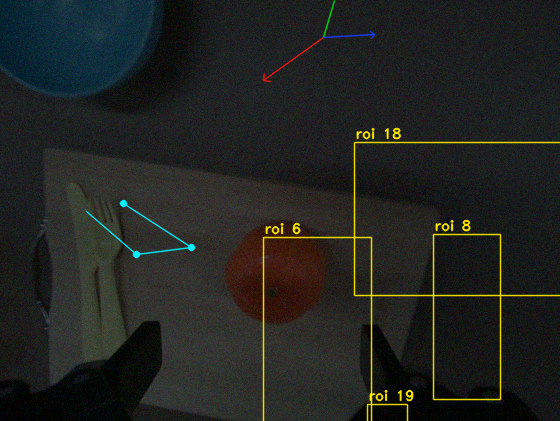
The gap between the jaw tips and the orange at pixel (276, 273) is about 7.4cm.
